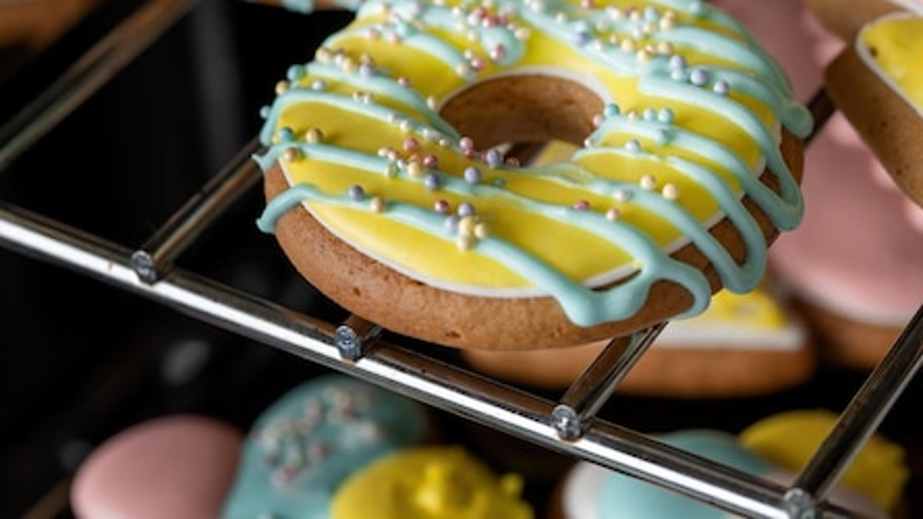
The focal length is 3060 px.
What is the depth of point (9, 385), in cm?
51.8
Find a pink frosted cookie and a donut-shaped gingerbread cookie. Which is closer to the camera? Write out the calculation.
Pink frosted cookie: pixel (859, 212), depth ≈ 44.6 cm
Donut-shaped gingerbread cookie: pixel (500, 219), depth ≈ 34.3 cm
Comparison: 34.3 < 44.6
Closer: donut-shaped gingerbread cookie
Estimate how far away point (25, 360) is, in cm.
52.2
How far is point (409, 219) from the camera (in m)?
0.34
